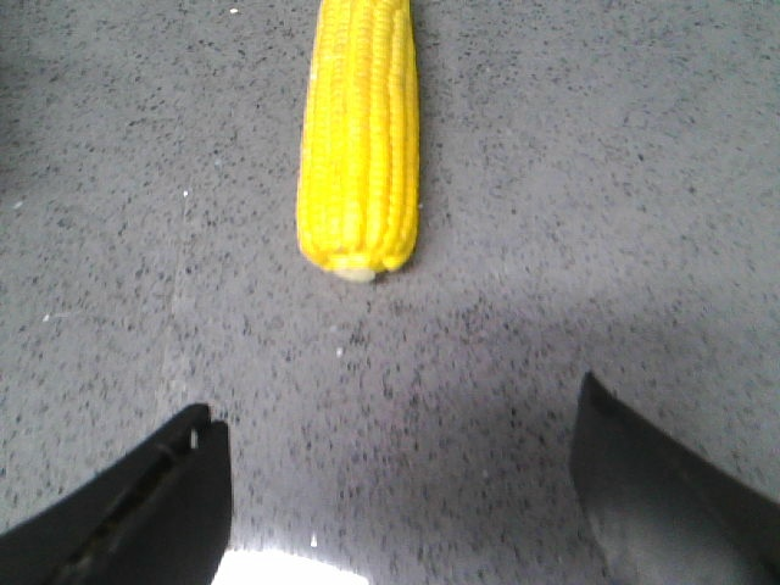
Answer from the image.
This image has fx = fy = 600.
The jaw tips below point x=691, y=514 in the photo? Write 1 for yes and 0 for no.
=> 0
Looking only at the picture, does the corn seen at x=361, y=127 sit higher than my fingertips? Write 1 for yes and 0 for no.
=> 1
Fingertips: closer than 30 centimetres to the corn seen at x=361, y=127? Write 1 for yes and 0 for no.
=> 1
